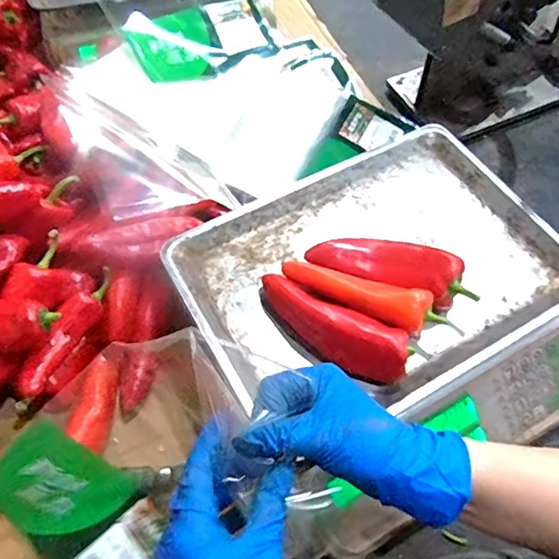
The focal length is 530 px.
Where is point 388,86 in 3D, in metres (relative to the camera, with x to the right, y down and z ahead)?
(0.167, -0.295, 0.805)

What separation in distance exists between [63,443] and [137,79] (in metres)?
0.443

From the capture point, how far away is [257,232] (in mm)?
522

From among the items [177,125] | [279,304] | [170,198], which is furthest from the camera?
[177,125]

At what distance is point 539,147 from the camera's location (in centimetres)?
74.1

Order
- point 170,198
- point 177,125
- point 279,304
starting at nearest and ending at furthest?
point 279,304, point 170,198, point 177,125

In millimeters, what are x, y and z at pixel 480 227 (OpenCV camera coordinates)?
(204, -53, 534)

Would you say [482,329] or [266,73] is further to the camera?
[266,73]

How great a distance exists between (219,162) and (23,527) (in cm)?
46.1

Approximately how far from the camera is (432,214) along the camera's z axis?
544mm

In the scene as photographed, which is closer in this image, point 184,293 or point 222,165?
point 184,293

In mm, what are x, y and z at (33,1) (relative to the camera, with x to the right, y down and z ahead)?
(-340, -385, 729)

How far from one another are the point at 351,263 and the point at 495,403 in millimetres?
188

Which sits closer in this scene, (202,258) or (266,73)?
(202,258)

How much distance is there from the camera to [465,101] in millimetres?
749

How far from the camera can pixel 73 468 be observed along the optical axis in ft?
1.521

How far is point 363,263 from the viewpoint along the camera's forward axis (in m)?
0.473

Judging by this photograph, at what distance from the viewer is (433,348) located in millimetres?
461

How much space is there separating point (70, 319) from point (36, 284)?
4.5cm

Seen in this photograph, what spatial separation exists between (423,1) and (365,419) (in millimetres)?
474

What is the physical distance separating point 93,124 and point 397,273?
0.365m

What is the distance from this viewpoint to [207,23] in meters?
0.710

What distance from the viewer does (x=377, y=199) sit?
54.9cm
